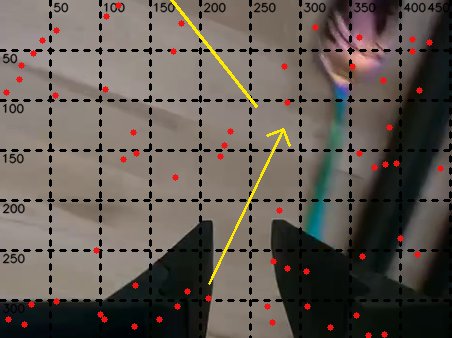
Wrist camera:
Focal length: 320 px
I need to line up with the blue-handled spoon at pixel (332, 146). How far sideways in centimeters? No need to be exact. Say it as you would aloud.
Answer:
six centimetres right
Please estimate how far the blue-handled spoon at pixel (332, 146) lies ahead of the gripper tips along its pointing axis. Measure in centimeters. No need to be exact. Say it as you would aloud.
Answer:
nine centimetres
